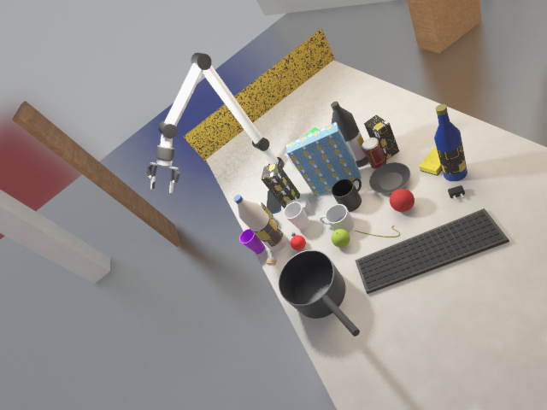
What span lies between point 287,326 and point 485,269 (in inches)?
48.90

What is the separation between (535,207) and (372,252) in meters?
0.490

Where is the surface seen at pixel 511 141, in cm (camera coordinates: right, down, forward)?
(82.0, -21.9, 118.4)

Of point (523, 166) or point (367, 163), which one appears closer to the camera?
point (523, 166)

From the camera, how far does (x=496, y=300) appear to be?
91.8 centimetres

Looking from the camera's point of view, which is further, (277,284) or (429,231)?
(277,284)

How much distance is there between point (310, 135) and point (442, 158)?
1.529 feet

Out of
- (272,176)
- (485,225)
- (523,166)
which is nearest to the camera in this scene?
(485,225)

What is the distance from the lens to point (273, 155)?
66.30 inches

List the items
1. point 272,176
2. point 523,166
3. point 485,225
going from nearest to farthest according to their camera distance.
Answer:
point 485,225 → point 523,166 → point 272,176

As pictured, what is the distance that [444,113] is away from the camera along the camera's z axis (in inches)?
40.14

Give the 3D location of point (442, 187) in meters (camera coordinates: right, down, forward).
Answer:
(0.593, -0.062, 1.208)

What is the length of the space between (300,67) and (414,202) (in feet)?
4.067

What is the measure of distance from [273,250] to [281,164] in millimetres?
497

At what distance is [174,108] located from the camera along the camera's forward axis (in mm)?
1366

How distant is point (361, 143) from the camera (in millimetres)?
1388

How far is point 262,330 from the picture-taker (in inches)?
80.38

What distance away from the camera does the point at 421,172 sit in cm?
129.0

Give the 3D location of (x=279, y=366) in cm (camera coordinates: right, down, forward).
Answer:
(3.0, 87.5, 185.7)

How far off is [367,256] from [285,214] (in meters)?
0.366

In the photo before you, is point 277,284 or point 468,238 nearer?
point 468,238

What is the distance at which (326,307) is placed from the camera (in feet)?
3.592

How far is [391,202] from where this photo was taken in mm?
1207
